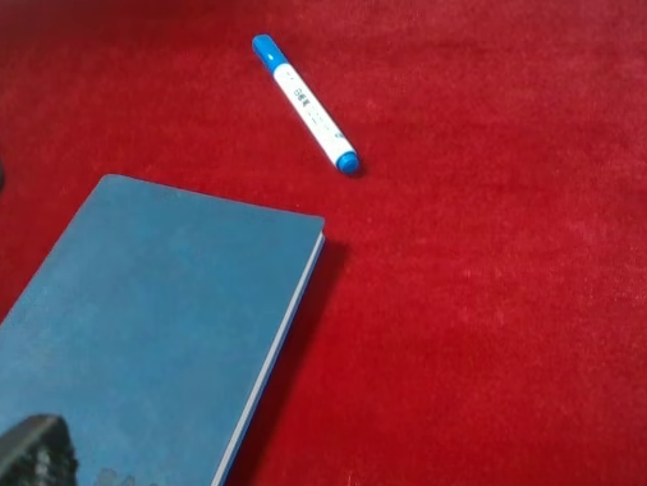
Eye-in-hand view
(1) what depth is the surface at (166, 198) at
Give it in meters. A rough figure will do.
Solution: About 0.49 m from the camera.
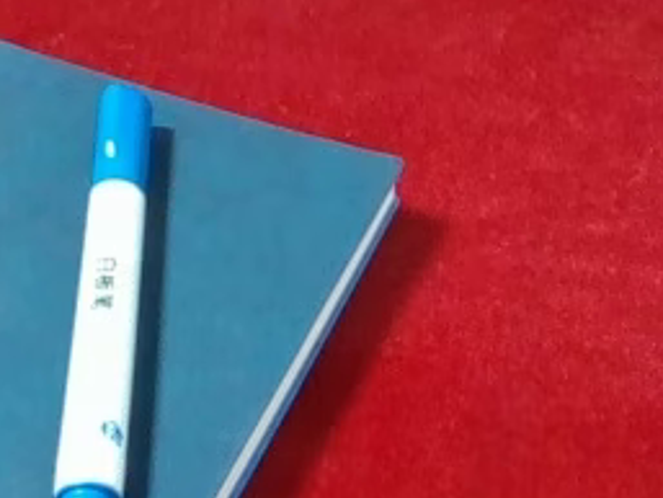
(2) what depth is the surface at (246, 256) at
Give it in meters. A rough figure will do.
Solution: About 0.44 m from the camera.
